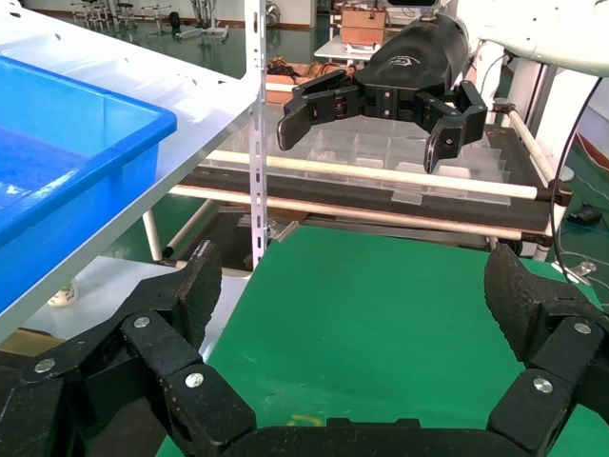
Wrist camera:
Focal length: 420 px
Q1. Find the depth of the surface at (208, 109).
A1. Looking through the camera, the surface at (208, 109) is about 0.589m away.

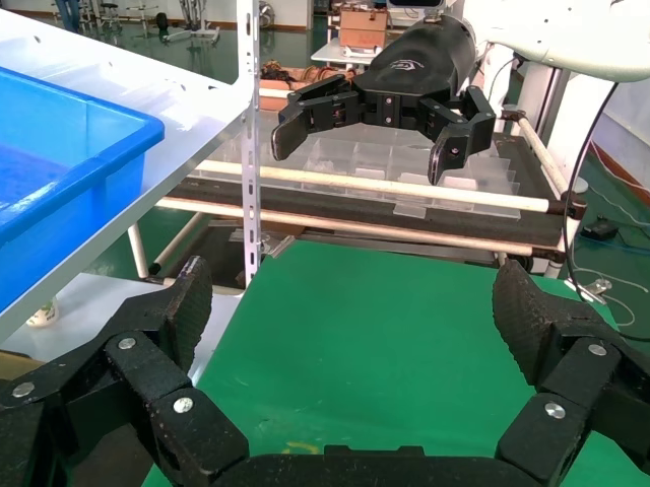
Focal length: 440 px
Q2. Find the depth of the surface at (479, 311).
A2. Looking through the camera, the surface at (479, 311) is about 0.723m away.

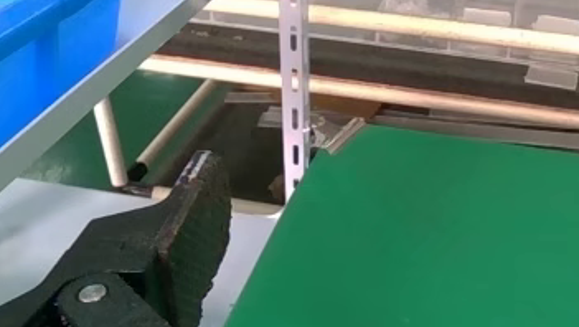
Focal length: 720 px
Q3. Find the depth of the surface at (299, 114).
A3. Looking through the camera, the surface at (299, 114) is about 0.798m away.

